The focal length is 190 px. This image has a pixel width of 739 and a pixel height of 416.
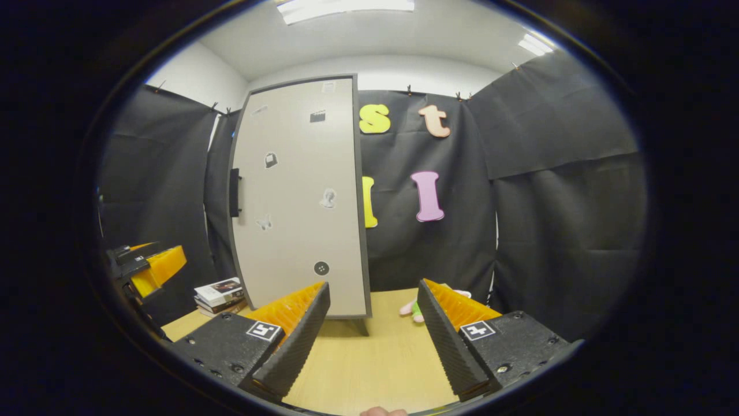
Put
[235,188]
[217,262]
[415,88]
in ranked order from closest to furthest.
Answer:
[235,188] < [217,262] < [415,88]

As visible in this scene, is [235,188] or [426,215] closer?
[235,188]

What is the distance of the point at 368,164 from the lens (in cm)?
96.1

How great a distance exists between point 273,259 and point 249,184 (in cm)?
24.0

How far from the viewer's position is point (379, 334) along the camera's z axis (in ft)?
1.738

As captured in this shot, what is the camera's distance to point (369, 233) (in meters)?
0.944

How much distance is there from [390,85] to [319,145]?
3.410ft

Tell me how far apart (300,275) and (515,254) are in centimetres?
102.9

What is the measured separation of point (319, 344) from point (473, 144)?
135.2 centimetres

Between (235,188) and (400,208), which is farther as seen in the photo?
(400,208)

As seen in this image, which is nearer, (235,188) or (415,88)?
(235,188)

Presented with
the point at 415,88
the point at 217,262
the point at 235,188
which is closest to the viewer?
the point at 235,188

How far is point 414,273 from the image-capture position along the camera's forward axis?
0.953 meters

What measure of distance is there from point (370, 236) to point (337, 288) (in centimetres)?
51.2

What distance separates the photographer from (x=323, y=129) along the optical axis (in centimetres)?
43.8

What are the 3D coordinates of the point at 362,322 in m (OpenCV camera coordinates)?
(-0.032, 0.497, 0.617)

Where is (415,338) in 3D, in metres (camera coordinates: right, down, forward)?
(0.153, 0.488, 0.479)

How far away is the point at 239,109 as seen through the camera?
91.8 cm

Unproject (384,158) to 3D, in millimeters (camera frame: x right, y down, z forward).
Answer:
(76, -334, 974)

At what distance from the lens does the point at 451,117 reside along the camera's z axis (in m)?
0.954

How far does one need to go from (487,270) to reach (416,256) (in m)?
0.488

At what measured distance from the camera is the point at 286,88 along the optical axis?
0.430m

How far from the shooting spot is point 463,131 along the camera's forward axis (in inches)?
37.20
